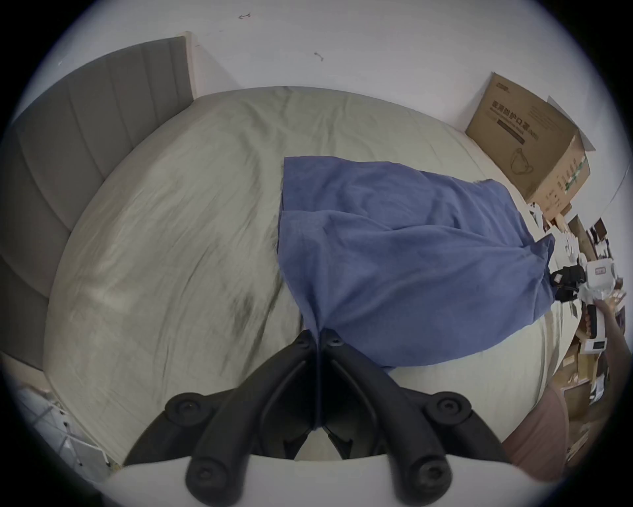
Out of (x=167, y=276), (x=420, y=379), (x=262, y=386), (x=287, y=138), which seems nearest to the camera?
(x=262, y=386)

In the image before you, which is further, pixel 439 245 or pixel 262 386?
pixel 439 245

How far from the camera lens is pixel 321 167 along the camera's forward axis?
10.41 inches

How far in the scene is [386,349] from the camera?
0.457 ft

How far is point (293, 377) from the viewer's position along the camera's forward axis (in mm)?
69

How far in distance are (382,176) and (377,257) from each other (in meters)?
0.158

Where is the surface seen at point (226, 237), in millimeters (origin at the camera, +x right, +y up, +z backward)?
(-100, 19, -193)

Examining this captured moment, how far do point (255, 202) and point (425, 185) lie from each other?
274 millimetres

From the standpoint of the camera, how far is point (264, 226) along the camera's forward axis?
0.204m

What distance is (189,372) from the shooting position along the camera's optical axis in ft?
0.395

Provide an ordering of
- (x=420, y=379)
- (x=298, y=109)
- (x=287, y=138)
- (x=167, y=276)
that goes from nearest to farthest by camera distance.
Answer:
(x=420, y=379)
(x=167, y=276)
(x=287, y=138)
(x=298, y=109)

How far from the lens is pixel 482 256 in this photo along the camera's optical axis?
0.197 m

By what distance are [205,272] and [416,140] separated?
567 mm

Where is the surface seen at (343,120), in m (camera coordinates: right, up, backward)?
(0.069, 0.344, -0.401)

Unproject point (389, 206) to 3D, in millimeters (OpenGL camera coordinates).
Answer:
(97, 64, -235)

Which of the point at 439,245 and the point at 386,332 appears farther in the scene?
the point at 439,245

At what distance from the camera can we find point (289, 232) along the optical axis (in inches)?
7.48

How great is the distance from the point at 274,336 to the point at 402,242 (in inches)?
6.48

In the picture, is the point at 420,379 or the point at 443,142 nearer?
the point at 420,379

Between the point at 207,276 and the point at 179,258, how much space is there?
0.151 feet

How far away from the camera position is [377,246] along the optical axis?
192 millimetres

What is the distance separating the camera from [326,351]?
0.084m

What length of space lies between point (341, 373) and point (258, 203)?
0.207 metres
